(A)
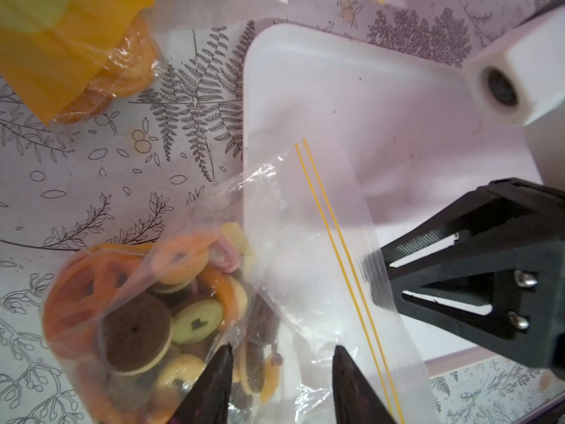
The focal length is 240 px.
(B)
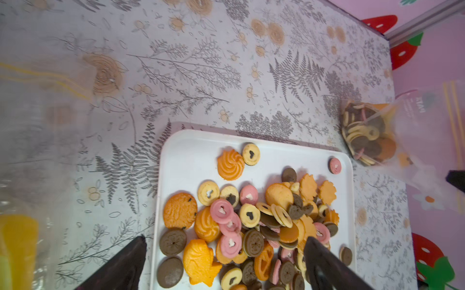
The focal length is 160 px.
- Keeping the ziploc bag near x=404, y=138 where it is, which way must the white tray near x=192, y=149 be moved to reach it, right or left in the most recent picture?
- Right
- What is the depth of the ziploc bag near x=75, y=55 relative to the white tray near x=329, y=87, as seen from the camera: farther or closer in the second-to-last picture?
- Closer
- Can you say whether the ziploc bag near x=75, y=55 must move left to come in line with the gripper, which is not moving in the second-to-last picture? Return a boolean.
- False
